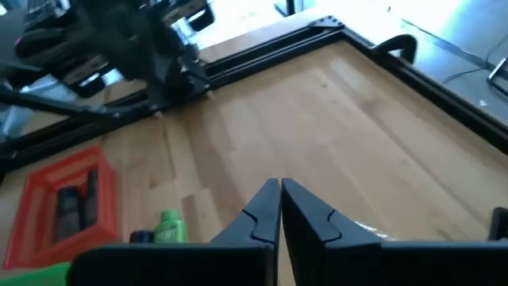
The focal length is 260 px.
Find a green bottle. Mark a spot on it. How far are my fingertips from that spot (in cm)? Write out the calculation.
Where the fingertips would meet: pixel (284, 186), depth: about 10.9 cm
Green bottle: pixel (170, 229), depth: about 31.4 cm
Forward = object depth - fingertip depth = 31.4 - 10.9 = 20.5 cm
Right of the fingertips: about -12.0 cm
Down from the fingertips: about 8.9 cm
Straight-line distance = sqrt(forward^2 + right^2 + down^2) = sqrt(20.5^2 + (-12.0)^2 + 8.9^2) = 25.4 cm
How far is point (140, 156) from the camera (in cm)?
44.3
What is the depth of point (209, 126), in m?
0.46
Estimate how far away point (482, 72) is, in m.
1.56
